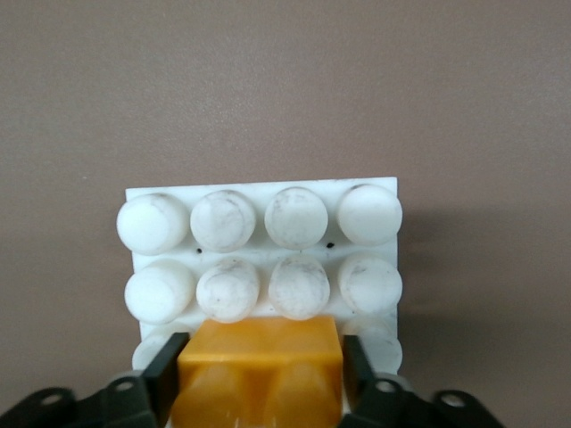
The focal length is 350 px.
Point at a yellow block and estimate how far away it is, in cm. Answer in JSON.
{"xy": [263, 365], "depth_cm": 12.4}
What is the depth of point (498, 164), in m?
0.162
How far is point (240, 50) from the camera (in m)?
0.156
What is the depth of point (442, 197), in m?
0.164
